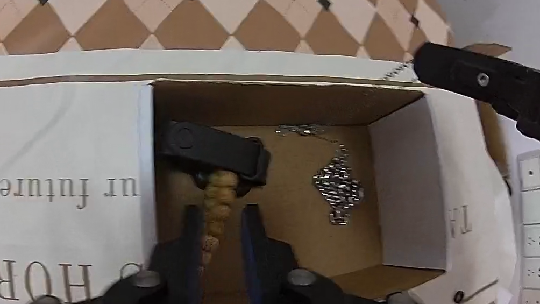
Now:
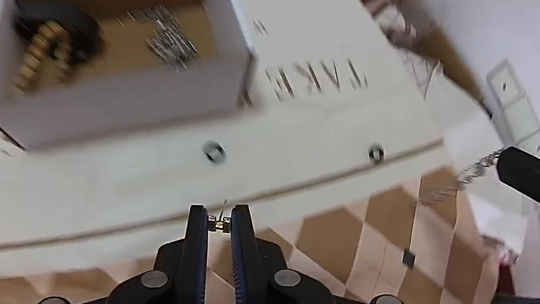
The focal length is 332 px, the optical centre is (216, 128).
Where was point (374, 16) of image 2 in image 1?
hidden
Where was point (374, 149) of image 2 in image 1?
[458, 294]
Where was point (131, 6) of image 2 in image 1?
[301, 121]
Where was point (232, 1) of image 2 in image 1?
[443, 200]
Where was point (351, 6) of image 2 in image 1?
[475, 135]
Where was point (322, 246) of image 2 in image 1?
out of view
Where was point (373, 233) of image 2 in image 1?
out of view
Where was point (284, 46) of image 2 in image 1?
hidden
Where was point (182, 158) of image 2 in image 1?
out of view
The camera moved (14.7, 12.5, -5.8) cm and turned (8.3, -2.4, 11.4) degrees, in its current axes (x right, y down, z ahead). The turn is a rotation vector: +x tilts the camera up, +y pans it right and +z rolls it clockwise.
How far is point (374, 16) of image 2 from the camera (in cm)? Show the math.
In image 1: hidden, so can't triangulate
Estimated depth: about 62.6 cm
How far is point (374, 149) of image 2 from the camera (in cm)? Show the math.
In image 1: (458, 294)
Lens distortion: too large to triangulate
Estimated depth: about 25.4 cm
